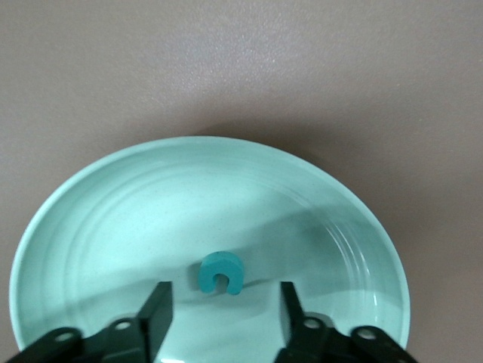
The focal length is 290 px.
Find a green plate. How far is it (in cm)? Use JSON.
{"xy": [112, 219], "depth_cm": 14.4}
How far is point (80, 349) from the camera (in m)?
0.104
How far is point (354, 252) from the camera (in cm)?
14.3
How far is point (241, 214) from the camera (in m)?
0.146
